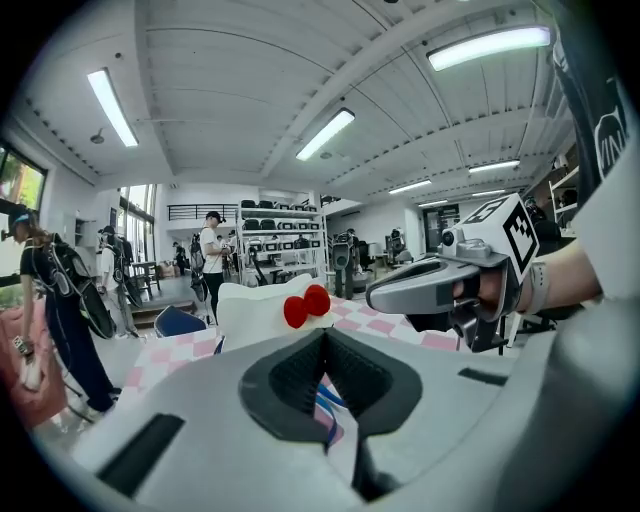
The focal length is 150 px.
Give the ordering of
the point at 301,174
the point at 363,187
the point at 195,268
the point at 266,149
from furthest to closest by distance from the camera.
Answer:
the point at 363,187, the point at 301,174, the point at 266,149, the point at 195,268

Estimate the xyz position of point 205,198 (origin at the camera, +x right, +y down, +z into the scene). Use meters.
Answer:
(-5.567, -2.700, 6.032)

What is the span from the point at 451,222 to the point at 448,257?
23.146 ft

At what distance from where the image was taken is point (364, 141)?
2235mm

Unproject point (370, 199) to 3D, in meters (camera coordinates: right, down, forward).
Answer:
(1.754, -1.941, 5.034)

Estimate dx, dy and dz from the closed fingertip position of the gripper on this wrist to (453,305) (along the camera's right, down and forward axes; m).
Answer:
(0.117, -0.005, 0.001)

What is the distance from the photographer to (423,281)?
12.6cm

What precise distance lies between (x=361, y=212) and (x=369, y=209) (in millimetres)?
321

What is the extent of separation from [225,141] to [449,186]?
6346 millimetres

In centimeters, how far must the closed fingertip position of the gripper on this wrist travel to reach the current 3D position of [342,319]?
42.8

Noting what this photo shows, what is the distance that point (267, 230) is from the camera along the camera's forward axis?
2.784 m

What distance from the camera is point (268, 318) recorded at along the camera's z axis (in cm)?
23.1

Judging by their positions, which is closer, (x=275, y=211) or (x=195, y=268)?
(x=195, y=268)

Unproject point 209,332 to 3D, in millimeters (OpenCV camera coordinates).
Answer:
(-376, 265, 410)

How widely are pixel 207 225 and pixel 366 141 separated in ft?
9.413

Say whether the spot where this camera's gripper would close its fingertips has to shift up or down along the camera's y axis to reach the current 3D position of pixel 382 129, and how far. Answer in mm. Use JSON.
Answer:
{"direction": "up", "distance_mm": 2021}

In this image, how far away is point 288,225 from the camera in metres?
3.133

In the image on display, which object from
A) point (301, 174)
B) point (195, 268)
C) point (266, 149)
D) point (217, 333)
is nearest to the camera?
point (217, 333)

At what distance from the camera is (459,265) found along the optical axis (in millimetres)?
123

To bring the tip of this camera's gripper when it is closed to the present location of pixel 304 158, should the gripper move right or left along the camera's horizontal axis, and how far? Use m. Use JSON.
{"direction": "left", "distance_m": 0.275}

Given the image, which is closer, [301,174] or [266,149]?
[266,149]

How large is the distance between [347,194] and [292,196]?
3261mm

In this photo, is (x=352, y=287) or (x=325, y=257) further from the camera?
(x=325, y=257)

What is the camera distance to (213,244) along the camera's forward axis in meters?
1.698

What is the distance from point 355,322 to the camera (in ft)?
1.531

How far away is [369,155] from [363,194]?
89.72 inches

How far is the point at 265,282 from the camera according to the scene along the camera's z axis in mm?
2036
